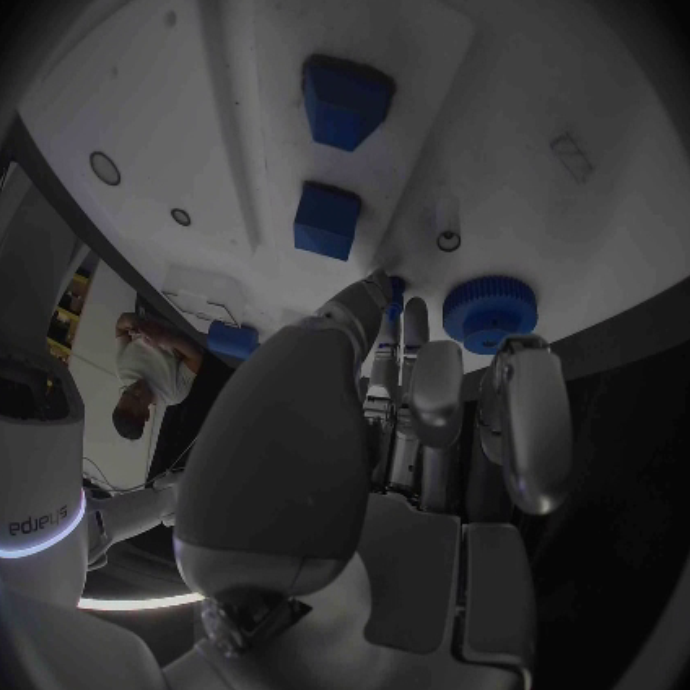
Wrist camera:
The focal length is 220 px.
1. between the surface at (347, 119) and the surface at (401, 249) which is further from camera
The surface at (401, 249)
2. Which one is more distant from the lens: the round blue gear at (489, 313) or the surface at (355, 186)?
The round blue gear at (489, 313)
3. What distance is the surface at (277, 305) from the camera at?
Around 19.4 cm
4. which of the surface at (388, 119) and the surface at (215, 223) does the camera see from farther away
The surface at (215, 223)
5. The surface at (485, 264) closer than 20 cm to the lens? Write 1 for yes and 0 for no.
1
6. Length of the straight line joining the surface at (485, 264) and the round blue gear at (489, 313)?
Around 2.5 cm
